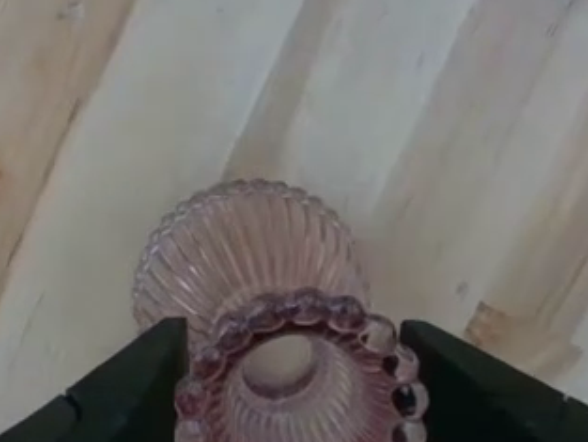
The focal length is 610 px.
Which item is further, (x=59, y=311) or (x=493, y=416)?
(x=59, y=311)

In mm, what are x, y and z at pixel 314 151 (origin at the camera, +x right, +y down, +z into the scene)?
(6, -20, 179)

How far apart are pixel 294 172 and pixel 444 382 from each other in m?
0.10

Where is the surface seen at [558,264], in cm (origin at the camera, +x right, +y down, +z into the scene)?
(7.9, 1.3, 19.0)

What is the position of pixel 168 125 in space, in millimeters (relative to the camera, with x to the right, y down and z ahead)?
(-37, -28, 174)

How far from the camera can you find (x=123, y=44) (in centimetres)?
17.0

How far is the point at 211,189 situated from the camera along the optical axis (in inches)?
6.95

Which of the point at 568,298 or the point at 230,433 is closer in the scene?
the point at 230,433

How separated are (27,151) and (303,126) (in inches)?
3.14

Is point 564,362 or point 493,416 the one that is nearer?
point 493,416

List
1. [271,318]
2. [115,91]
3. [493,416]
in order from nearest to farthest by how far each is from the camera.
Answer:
[493,416] < [271,318] < [115,91]

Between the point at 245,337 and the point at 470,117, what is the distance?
4.30 inches

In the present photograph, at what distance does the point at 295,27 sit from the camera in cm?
17.6

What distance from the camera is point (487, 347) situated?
0.19 metres

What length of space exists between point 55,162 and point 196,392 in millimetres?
97

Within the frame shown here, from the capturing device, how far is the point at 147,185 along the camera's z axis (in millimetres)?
174

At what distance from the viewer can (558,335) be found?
0.629 feet

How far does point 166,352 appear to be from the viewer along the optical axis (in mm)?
88

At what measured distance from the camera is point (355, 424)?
0.366 feet

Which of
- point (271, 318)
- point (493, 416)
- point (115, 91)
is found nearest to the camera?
point (493, 416)

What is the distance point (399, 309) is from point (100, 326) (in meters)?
0.09

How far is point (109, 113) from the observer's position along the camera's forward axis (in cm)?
17.1

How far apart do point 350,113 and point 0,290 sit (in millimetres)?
115
